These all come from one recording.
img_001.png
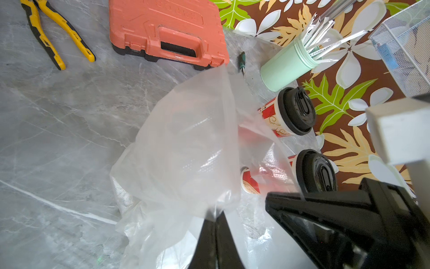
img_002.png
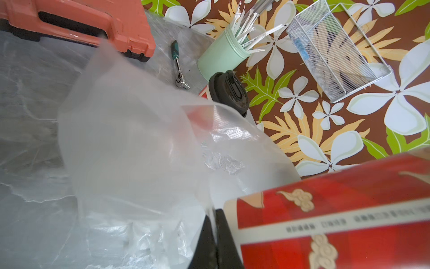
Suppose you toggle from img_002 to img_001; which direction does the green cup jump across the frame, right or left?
right
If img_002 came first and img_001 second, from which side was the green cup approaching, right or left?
left
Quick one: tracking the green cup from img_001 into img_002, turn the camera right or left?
left
